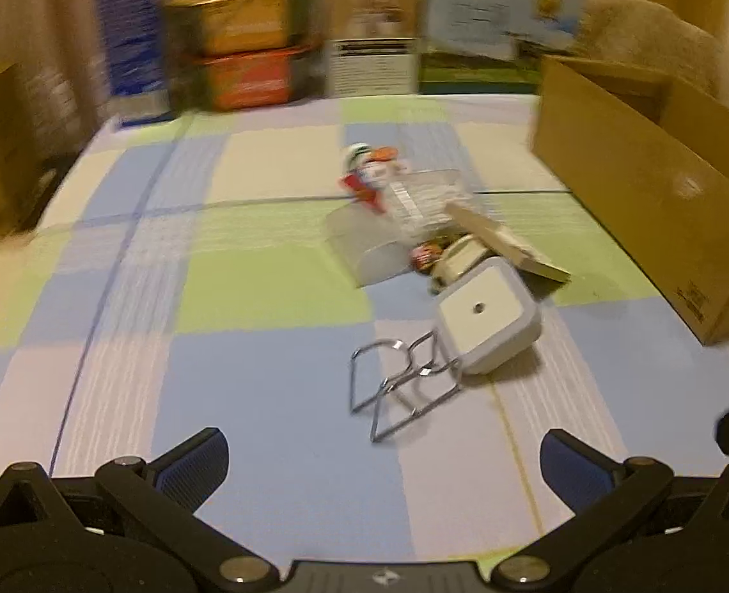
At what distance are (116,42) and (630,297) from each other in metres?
0.66

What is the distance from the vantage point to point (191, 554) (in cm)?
6.1

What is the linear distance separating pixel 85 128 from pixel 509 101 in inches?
59.70

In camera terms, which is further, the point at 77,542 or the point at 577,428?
the point at 577,428

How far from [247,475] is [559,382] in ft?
0.67

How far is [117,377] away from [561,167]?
473 millimetres

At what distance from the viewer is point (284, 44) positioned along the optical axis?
561mm

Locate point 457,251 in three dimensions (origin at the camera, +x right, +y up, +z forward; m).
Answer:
(0.065, 0.032, 0.333)

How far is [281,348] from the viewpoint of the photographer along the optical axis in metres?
0.32

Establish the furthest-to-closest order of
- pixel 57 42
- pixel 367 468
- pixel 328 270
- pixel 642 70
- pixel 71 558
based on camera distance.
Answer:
pixel 57 42
pixel 642 70
pixel 328 270
pixel 367 468
pixel 71 558

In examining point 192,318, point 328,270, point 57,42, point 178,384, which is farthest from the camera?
point 57,42

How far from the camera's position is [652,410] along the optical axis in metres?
0.27

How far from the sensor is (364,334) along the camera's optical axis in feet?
1.07

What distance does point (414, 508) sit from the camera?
0.23 metres

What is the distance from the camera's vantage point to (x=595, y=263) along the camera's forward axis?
390 millimetres

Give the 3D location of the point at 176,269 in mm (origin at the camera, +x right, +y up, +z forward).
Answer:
(-157, 23, 377)

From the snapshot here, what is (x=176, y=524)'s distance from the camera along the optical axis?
0.07 metres

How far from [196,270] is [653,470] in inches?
14.25

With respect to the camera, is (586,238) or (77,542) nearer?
(77,542)

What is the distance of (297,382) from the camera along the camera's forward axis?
29.6 centimetres

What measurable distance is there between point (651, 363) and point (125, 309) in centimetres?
40.4

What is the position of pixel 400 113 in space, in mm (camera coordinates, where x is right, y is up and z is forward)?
(46, 245, 607)

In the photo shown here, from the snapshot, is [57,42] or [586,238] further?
[57,42]
